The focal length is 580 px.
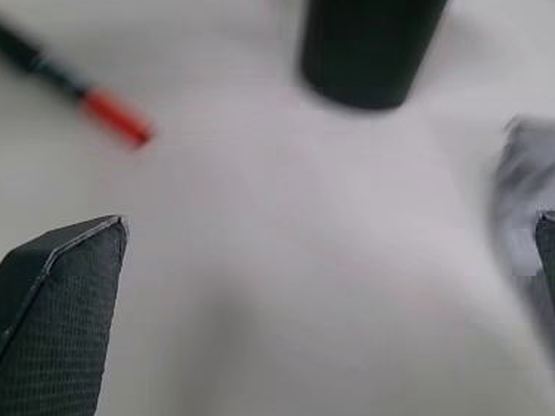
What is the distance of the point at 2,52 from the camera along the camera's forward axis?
26.1 cm

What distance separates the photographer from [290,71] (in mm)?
298

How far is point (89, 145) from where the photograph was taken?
0.237 m

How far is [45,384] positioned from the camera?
67mm

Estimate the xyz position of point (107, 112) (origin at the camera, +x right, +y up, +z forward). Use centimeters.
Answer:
(-7.1, 4.0, 24.1)

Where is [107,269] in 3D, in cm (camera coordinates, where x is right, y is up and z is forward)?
(-2.7, -1.0, 9.4)

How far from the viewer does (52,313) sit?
69 mm

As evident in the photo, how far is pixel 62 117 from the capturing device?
0.247 m

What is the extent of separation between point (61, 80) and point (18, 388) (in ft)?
0.698

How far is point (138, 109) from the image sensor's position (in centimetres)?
25.7

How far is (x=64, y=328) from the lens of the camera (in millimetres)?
73

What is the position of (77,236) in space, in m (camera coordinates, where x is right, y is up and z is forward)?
(-0.028, -0.004, 0.083)

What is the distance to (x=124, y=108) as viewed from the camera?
0.257 metres
